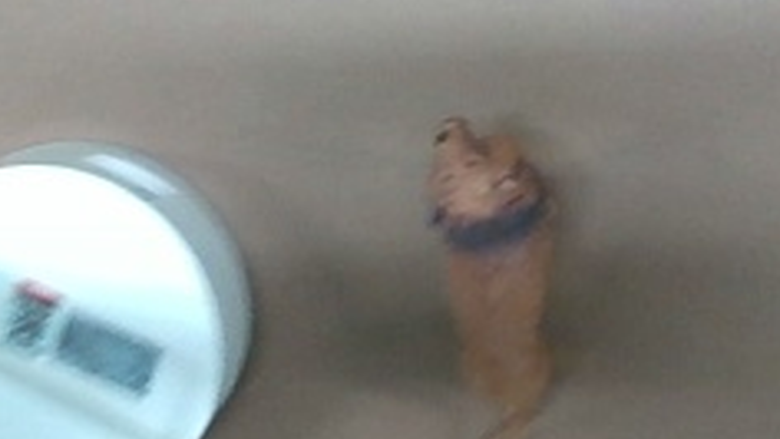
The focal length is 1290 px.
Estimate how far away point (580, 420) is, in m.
0.424
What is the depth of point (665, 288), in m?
0.415
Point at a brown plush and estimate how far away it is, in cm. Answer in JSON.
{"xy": [497, 212], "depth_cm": 34.1}
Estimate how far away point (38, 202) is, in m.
0.400
